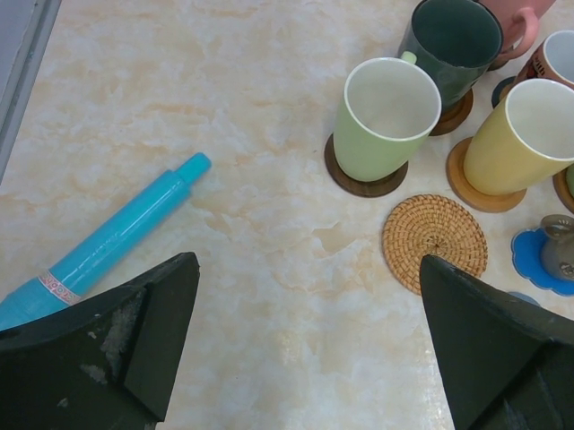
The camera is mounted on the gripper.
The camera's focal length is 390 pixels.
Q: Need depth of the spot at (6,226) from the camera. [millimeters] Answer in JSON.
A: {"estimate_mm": 369}
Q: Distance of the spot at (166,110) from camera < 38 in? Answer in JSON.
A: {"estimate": true}
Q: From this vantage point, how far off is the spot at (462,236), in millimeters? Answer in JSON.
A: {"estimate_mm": 383}
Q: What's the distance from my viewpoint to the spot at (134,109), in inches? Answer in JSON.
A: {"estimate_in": 16.4}
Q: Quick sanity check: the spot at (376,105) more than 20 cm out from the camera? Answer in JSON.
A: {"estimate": true}
